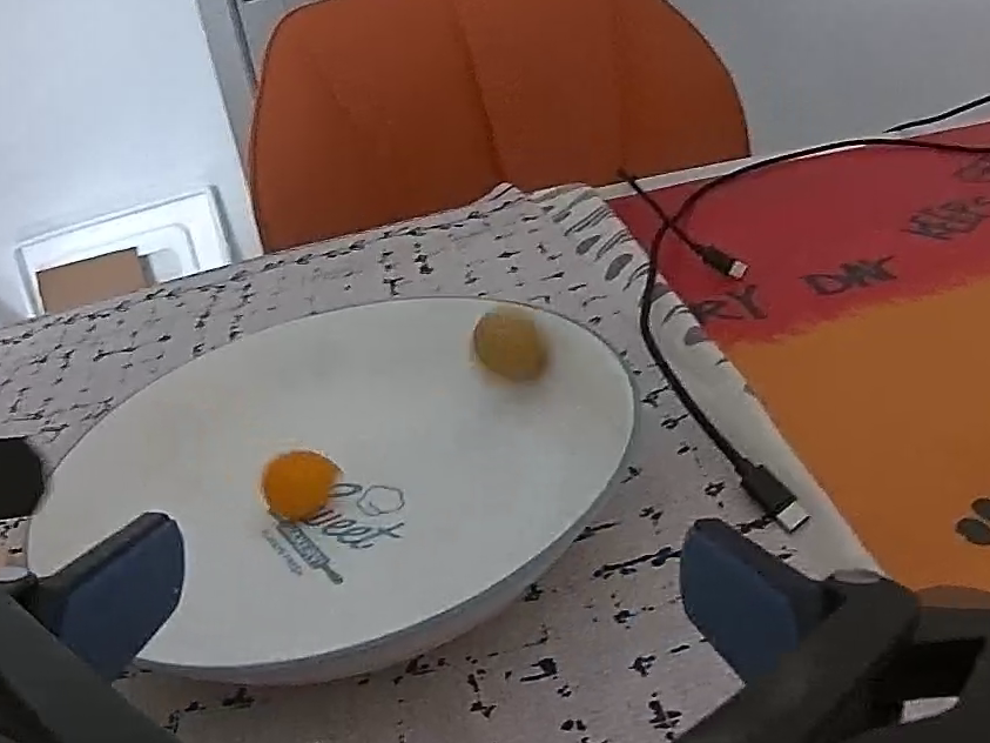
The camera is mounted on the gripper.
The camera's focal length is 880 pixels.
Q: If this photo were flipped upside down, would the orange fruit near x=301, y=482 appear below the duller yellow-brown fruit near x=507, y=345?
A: no
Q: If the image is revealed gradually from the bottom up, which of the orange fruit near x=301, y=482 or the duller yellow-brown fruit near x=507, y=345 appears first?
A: the orange fruit
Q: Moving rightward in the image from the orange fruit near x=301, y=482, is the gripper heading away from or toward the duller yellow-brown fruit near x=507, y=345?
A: toward
